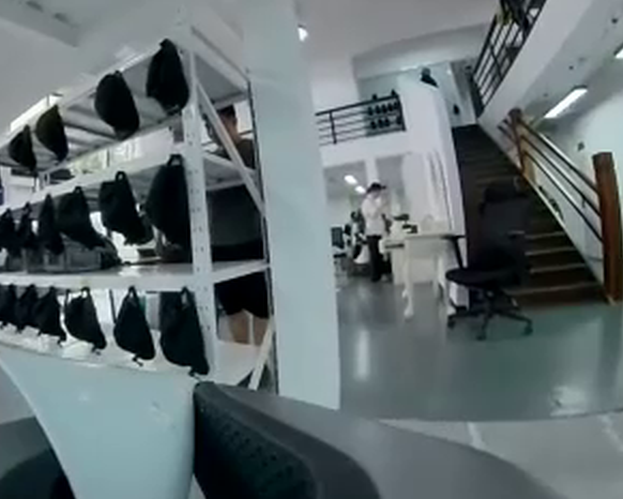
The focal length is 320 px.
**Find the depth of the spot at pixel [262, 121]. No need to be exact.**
1.34 meters

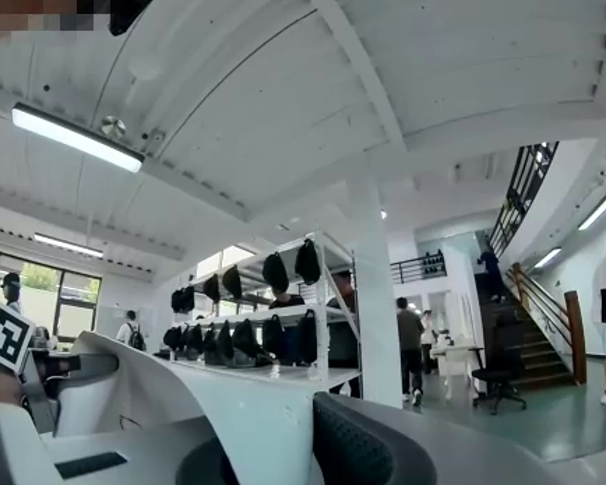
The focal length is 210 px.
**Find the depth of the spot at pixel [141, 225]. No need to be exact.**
2.85 meters

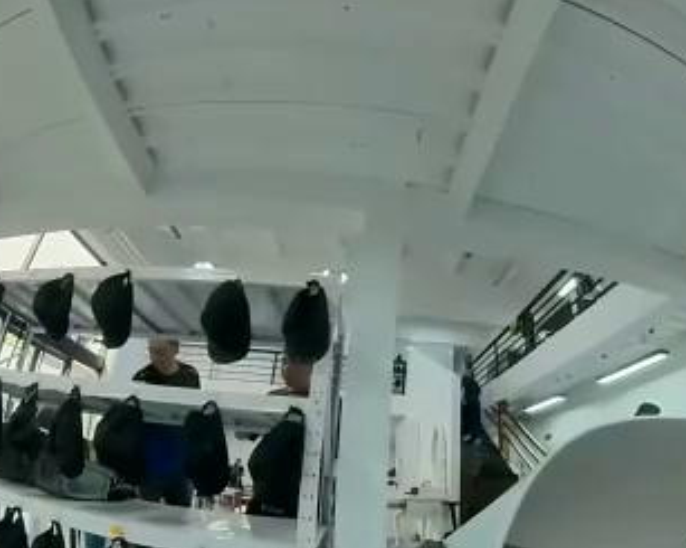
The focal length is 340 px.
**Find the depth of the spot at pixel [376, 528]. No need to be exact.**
1.11 meters

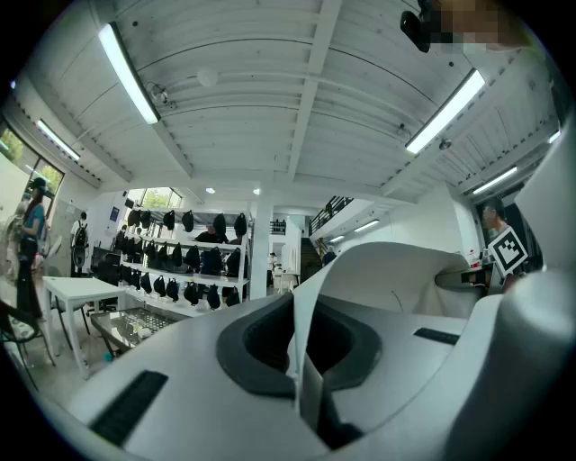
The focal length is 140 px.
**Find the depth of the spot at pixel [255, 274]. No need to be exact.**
1.85 meters

